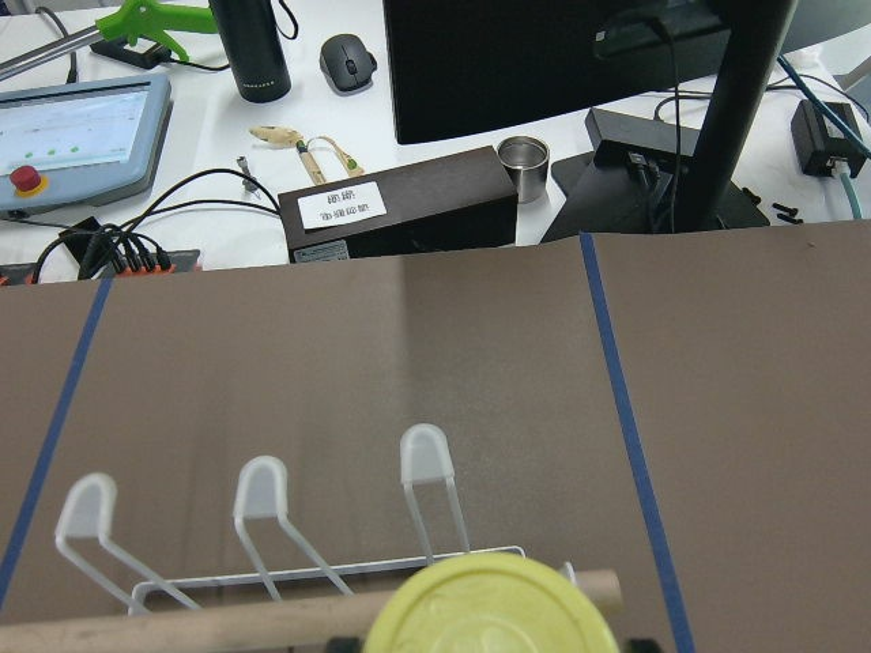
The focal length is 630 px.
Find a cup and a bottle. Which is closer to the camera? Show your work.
Cup: pixel (524, 155), depth ≈ 68.1 cm
Bottle: pixel (247, 21), depth ≈ 75.2 cm
Depths: 68.1 < 75.2
Answer: cup
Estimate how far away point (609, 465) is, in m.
0.41
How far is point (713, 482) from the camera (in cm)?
39.6
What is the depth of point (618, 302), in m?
0.48
